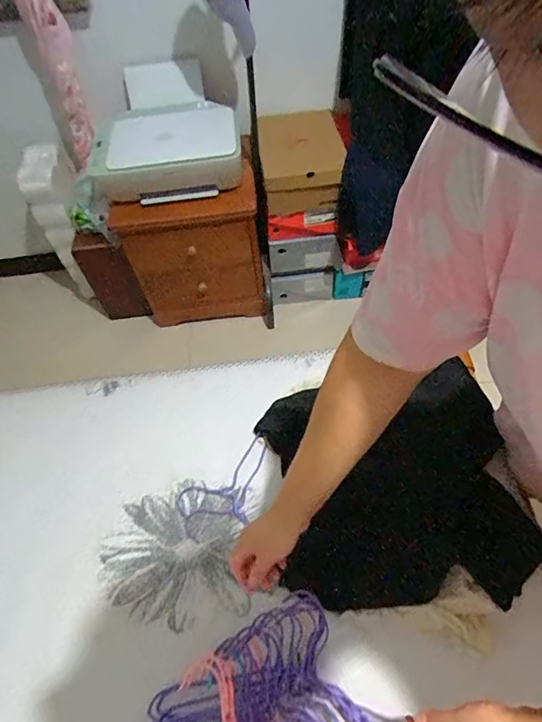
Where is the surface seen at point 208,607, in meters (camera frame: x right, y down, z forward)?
(-0.102, 0.399, 0.719)

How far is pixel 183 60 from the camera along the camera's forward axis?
113.1 centimetres

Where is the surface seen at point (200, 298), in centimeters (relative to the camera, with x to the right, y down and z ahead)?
(-22.3, -19.8, 141.7)

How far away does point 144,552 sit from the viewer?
779 millimetres

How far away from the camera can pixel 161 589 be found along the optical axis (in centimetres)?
74.1

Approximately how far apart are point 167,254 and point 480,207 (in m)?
1.073

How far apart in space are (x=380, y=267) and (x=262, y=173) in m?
0.985

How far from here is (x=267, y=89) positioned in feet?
3.654

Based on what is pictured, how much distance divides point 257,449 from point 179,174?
2.614 feet

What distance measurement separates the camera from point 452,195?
0.951ft

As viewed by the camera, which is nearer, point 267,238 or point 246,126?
point 246,126

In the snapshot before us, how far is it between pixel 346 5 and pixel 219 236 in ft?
2.195

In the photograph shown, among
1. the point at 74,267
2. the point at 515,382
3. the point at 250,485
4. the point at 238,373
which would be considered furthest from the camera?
the point at 74,267

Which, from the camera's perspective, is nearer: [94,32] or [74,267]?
[94,32]

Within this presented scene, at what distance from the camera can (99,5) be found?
1.123 meters

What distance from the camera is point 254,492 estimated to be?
0.813 metres

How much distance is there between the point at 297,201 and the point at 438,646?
110.0cm

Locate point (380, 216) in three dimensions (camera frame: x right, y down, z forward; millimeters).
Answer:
(337, -445, 1373)

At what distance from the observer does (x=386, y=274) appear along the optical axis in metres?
0.389

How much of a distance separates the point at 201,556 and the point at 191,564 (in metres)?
0.021

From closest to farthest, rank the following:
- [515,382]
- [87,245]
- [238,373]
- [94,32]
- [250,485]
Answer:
[515,382] < [250,485] < [238,373] < [94,32] < [87,245]

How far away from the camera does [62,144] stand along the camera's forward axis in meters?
1.208
